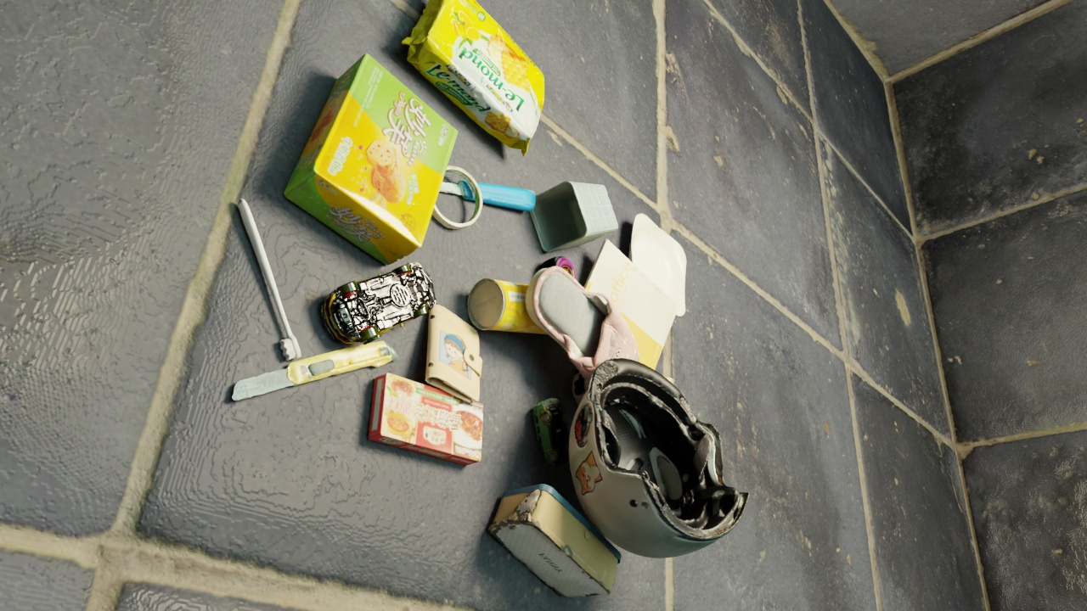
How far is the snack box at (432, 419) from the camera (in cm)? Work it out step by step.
Edges: (370, 404), (483, 433)
Actual size ≈ 13.8 cm
Apparent size = √((483 − 370)² + (433 − 404)²) = 117 px
Focal length ≈ 780 px
Distance = focal length × actual size / apparent size = 780 × 13.8 / 117 = 92.0 cm
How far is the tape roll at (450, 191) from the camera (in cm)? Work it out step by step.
Edges: (466, 170), (448, 229)
Actual size ≈ 8.4 cm
Apparent size = √((466 − 448)² + (229 − 170)²) = 62 px
Distance = focal length × actual size / apparent size = 780 × 8.4 / 62 = 105.7 cm
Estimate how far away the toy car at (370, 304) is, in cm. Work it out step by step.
Edges: (326, 328), (429, 277)
Actual size ≈ 13.5 cm
Apparent size = √((429 − 326)² + (328 − 277)²) = 115 px
Distance = focal length × actual size / apparent size = 780 × 13.5 / 115 = 91.6 cm
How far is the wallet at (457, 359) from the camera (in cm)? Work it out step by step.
Edges: (435, 305), (478, 401)
Actual size ≈ 13.2 cm
Apparent size = √((478 − 435)² + (401 − 305)²) = 105 px
Distance = focal length × actual size / apparent size = 780 × 13.2 / 105 = 98.1 cm
